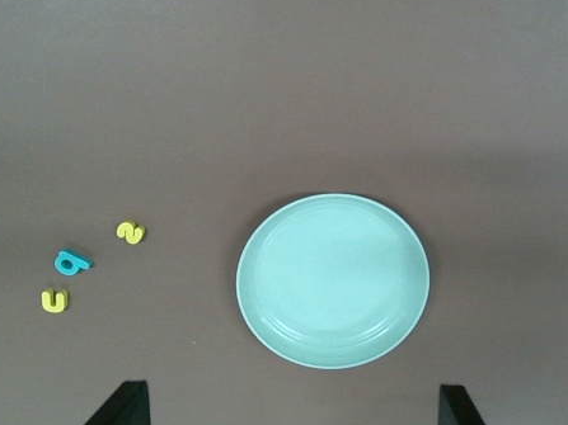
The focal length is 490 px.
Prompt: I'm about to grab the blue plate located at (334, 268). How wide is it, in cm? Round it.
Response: Somewhere near 20 cm.

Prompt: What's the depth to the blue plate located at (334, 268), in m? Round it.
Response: 0.52 m or so.

